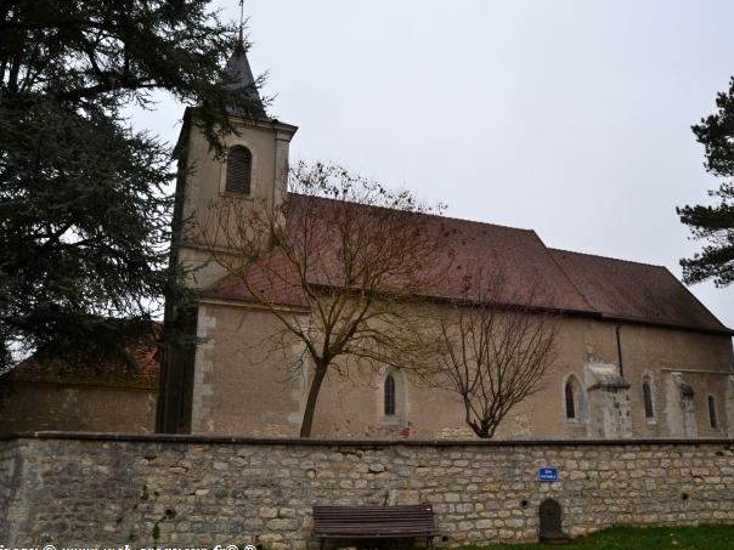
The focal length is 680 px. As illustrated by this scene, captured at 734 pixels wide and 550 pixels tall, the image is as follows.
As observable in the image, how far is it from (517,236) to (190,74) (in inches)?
577

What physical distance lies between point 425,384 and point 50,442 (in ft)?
36.9

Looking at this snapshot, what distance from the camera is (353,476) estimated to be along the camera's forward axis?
10.4m

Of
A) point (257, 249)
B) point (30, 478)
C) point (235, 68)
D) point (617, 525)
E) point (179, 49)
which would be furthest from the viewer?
point (235, 68)

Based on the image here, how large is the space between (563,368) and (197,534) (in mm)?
14167

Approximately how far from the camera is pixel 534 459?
11.0 m

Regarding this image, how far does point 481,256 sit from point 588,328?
4156 mm

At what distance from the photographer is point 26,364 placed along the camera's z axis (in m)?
18.2

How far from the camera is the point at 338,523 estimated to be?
9.90 meters

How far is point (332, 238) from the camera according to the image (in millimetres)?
17252

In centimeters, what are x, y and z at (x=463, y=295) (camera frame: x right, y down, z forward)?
(263, 56, 1851)

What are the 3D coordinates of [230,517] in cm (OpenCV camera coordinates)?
(-196, 349, 977)

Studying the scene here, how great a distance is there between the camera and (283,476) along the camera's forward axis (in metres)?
10.1

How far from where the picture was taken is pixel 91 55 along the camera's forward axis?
537 inches

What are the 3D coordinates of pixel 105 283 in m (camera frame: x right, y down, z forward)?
(-4.66, 0.15, 12.18)

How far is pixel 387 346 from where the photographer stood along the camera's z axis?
15349 millimetres

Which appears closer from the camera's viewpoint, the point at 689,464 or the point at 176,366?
the point at 689,464

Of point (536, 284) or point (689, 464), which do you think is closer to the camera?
point (689, 464)

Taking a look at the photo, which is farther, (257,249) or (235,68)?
(235,68)

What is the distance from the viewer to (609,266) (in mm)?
26431

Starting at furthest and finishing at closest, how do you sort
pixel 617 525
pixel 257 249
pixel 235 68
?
pixel 235 68, pixel 257 249, pixel 617 525

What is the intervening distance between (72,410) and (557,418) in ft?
45.5

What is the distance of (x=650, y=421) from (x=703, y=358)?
12.7 ft
